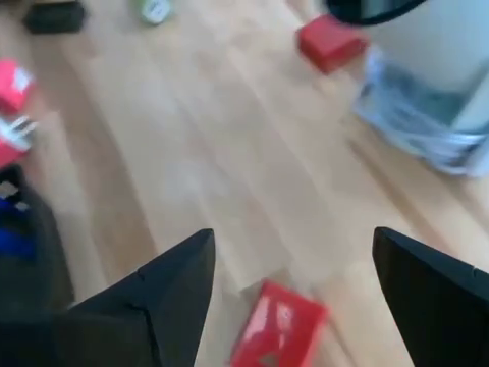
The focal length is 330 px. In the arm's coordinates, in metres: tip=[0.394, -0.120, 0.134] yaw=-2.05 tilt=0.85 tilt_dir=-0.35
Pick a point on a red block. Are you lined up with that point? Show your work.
Red block: at (275, 325)
Going straight down, the gripper lands at: (312, 300)
Error right in the picture: about -0.021 m
Error up in the picture: about -0.018 m
Picture right, in the arm's axes = (cos(yaw), sin(yaw)) = (cos(-2.05), sin(-2.05)) = (-0.461, -0.887)
Picture up, in the arm's axes = (-sin(yaw), cos(yaw)) = (0.887, -0.461)
Move = error right * picture right + error up * picture up = -0.021 * (-0.461, -0.887) + (-0.018) * (0.887, -0.461) = (-0.006, 0.027) m
Target = tip + move = (0.394, -0.120) + (-0.006, 0.027) = (0.388, -0.093) m
Distance to move = sqrt((-0.006)^2 + 0.027^2) = 0.028 m
Lined up (within 0.02 m)? 0.028 >= 0.02, so no
